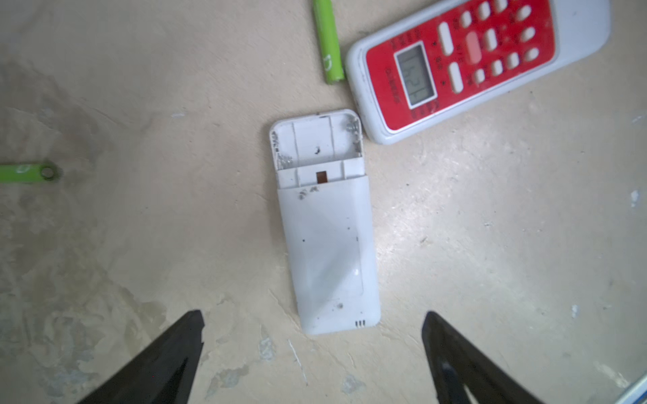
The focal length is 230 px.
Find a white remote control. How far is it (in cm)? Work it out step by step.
Location: (325, 237)
Edges: (313, 114), (345, 330)
Apparent size = sqrt((345 - 313)**2 + (330 - 114)**2) = 218 px
Real size ~ 12.7 cm
Depth = focal length * real size / apparent size = 230 * 12.7 / 218 = 13.4 cm
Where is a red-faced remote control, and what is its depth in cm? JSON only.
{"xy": [472, 63], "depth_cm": 11.9}
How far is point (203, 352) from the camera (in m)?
0.166
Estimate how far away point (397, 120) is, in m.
0.124
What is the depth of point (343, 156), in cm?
13.9
